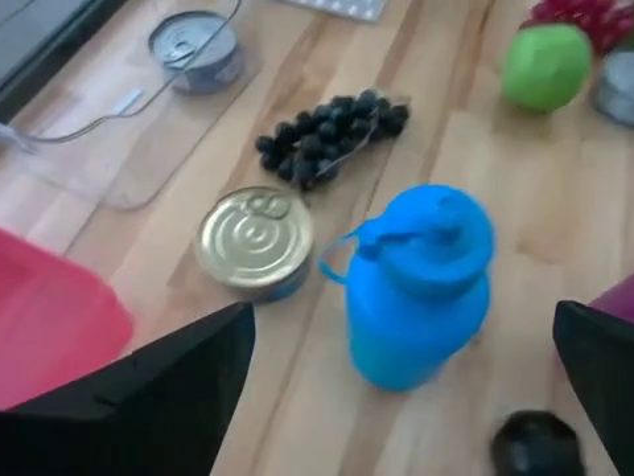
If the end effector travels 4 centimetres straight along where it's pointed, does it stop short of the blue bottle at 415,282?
Yes.

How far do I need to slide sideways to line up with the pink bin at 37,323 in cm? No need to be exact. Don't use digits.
Twenty-six centimetres left.

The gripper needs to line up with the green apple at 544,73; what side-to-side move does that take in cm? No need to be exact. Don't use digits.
Fifteen centimetres right.

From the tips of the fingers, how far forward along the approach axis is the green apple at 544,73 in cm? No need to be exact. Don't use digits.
Thirty-two centimetres.

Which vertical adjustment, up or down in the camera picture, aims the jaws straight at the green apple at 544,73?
Up.

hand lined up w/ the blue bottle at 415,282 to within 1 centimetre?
No.

